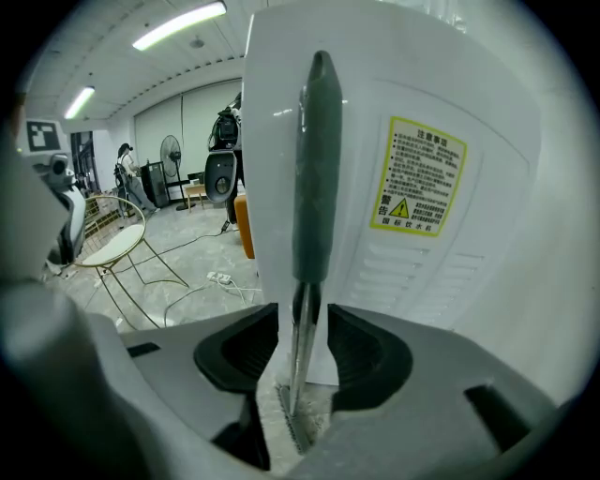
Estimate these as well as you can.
(1) Point to a yellow warning label.
Solution: <416, 178>
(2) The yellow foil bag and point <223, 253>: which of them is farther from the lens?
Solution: can't see any yellow foil bag
